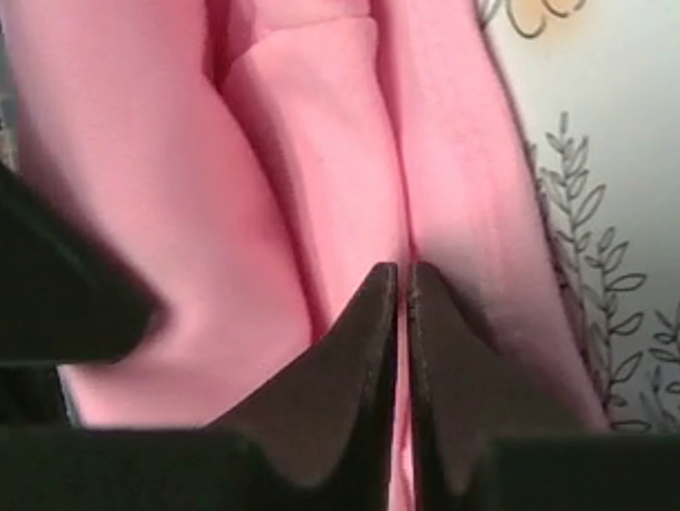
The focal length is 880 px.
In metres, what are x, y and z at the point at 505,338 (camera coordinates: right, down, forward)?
(0.024, 0.012, 0.124)

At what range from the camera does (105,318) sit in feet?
0.51

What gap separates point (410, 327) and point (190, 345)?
0.05m

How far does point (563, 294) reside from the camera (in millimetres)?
120

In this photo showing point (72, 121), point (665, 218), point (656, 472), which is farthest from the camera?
point (72, 121)

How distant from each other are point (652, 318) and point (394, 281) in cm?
4.2

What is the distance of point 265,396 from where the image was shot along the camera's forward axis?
92mm

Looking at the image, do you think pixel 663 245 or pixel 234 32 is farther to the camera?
pixel 234 32

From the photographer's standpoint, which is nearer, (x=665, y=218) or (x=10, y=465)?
(x=10, y=465)

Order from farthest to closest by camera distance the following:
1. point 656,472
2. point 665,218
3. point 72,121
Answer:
point 72,121, point 665,218, point 656,472

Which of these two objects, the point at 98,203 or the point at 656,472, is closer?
the point at 656,472

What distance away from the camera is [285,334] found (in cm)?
16.2

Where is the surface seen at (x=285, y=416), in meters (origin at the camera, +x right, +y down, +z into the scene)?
(-0.005, 0.015, 0.086)

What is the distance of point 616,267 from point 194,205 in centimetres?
7.6

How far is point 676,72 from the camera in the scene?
9.2 centimetres

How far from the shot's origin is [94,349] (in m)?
0.16

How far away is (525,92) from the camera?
116mm

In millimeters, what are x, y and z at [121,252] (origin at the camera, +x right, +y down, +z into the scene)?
(-38, -1, 155)

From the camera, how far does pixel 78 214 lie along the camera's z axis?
0.510 feet

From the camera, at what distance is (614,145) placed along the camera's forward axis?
10.3cm

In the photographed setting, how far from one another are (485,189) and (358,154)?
26 millimetres

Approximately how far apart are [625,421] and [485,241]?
30 mm
